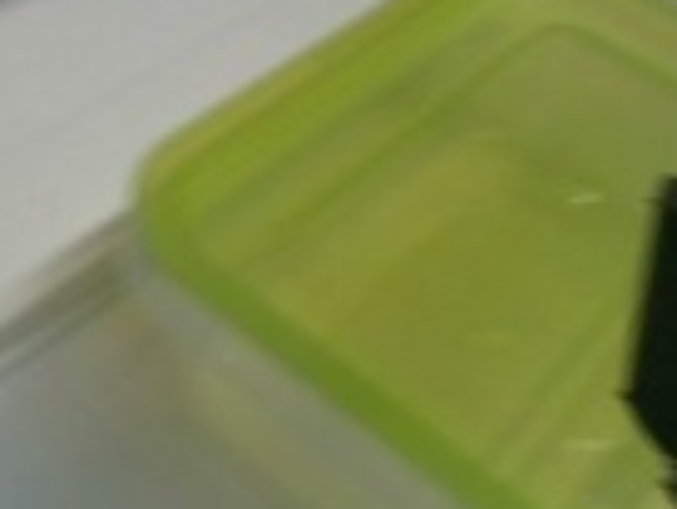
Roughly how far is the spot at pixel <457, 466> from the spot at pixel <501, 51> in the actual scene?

Around 14.5 centimeters.

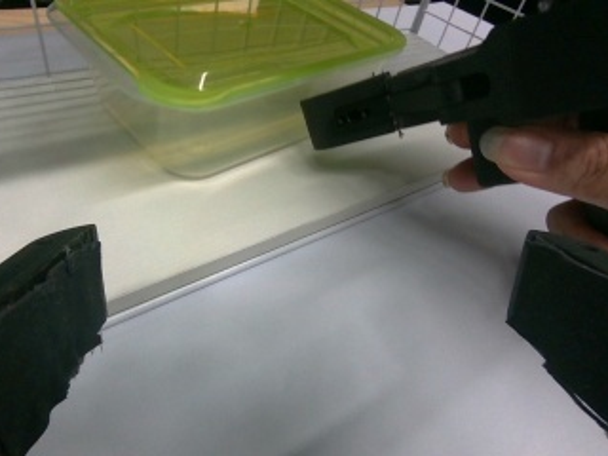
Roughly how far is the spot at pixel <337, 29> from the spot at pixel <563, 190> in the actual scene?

Around 15.0 centimeters.

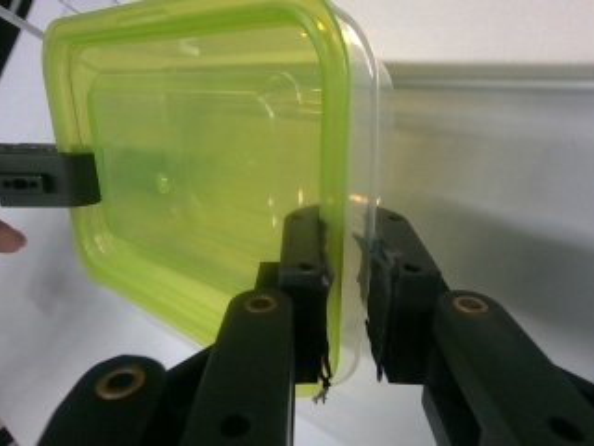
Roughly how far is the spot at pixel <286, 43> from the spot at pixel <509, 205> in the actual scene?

Around 9.3 centimeters.

